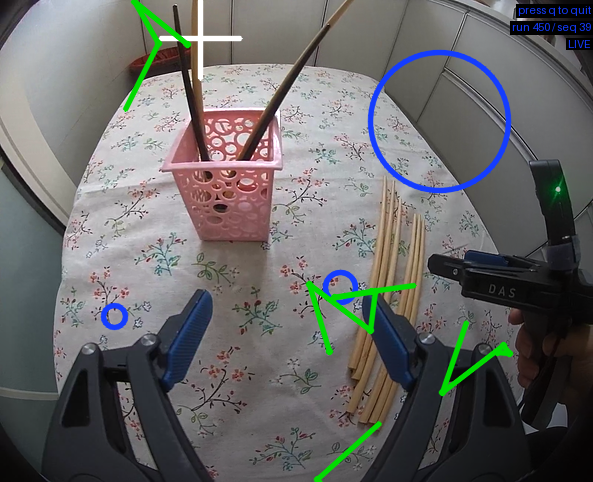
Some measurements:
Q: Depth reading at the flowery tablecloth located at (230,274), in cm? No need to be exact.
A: About 20 cm
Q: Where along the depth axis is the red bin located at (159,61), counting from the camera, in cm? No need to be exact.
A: About 50 cm
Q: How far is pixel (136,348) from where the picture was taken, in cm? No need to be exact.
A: About 6 cm
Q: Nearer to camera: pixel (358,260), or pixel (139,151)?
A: Pixel (358,260)
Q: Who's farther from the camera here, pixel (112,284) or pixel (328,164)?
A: Pixel (328,164)
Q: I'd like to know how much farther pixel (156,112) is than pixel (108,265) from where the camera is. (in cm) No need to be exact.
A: About 13 cm
